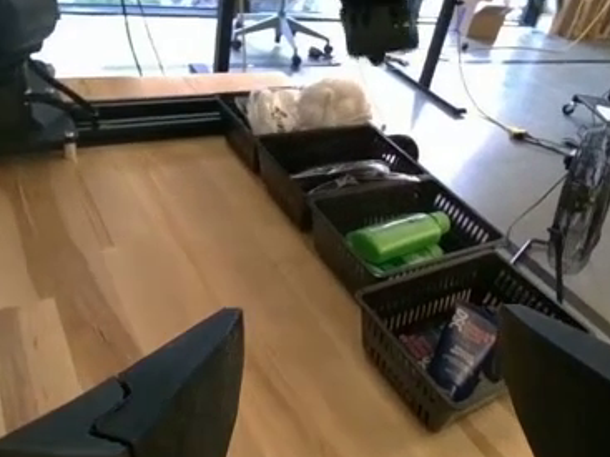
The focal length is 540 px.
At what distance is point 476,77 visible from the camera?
368.2cm

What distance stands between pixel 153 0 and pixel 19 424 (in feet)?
11.322

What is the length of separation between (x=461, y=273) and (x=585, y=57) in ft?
16.914

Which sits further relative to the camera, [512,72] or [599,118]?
[512,72]

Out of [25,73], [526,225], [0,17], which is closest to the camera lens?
[0,17]

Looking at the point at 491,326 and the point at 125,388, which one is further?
the point at 491,326

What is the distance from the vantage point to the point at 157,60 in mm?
2971

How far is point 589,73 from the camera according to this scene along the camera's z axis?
14.096 feet

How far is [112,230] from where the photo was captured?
1.598ft

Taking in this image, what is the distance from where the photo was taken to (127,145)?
60.8cm

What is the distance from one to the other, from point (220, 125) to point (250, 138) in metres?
0.095

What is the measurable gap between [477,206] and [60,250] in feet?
6.843

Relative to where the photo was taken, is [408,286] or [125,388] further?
[408,286]

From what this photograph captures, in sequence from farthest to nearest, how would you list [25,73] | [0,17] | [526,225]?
[526,225] → [25,73] → [0,17]

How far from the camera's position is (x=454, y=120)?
9.998 feet

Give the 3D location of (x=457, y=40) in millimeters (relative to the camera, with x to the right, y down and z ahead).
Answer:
(1180, -1446, 4111)

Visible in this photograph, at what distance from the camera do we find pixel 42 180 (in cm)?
52.9

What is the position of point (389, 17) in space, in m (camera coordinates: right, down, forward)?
(0.064, -0.158, 0.402)

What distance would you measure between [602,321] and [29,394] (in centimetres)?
190.4

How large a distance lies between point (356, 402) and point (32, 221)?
317 mm

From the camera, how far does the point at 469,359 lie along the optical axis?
38.6 cm

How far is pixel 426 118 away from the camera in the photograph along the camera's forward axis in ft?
9.888

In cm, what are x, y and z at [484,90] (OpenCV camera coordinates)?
(117.9, -90.4, 349.2)
